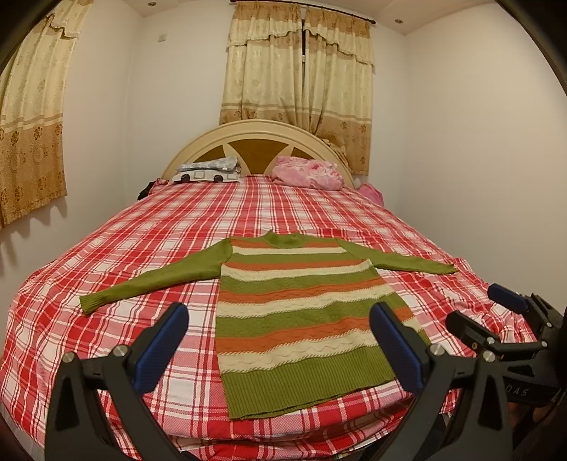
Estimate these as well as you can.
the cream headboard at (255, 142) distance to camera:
165.7 cm.
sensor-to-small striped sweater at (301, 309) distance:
39.2 cm.
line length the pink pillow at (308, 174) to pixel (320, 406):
143.9 cm.
